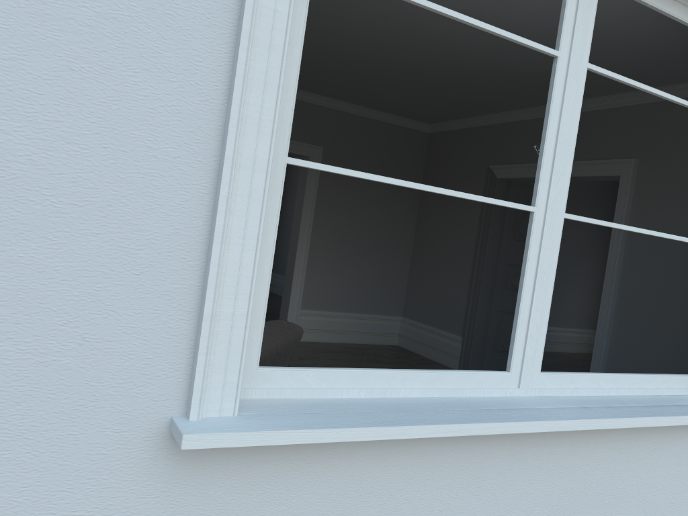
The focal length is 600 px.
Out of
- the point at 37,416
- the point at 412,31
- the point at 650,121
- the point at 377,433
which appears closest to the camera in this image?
the point at 37,416

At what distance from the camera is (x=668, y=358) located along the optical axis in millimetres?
4392

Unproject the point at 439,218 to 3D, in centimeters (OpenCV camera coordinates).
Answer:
(112, -42, 699)

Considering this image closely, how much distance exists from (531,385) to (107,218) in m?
1.62

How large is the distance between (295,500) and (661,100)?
14.5ft

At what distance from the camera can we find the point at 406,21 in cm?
399

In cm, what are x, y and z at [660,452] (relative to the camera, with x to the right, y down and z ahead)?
(128, 80, 240)

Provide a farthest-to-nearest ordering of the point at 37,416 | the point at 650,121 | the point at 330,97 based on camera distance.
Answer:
the point at 330,97 → the point at 650,121 → the point at 37,416

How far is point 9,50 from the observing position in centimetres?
122

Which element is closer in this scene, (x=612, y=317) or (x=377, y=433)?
(x=377, y=433)

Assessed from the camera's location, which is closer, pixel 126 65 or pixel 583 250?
pixel 126 65

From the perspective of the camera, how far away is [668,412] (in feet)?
7.41

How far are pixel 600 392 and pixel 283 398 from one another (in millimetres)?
1382

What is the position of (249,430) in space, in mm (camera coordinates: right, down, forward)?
(-227, 423, 1431)

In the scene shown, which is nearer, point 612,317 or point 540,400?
point 540,400

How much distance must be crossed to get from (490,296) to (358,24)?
329cm

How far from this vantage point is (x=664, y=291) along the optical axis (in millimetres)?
4473

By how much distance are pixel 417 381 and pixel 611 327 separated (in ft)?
11.3

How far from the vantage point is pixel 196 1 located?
138 cm

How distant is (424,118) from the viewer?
696cm

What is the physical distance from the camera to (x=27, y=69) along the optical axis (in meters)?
1.24

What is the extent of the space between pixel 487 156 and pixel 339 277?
214cm

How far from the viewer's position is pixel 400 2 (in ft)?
12.1
